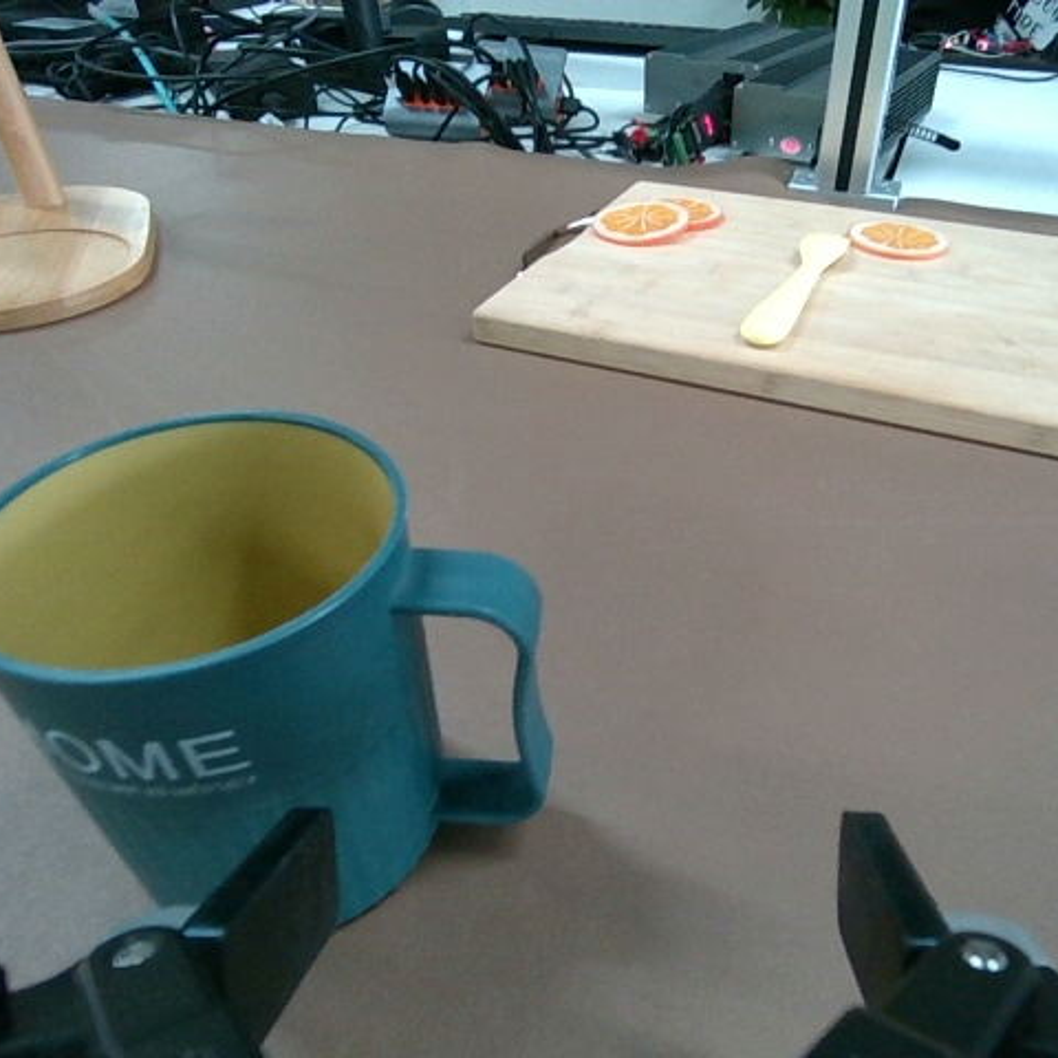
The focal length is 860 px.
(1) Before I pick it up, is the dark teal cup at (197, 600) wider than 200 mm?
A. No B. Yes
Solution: A
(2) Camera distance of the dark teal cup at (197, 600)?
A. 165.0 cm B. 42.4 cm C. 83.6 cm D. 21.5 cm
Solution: D
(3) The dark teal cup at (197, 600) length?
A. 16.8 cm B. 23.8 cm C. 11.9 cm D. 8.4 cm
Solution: C
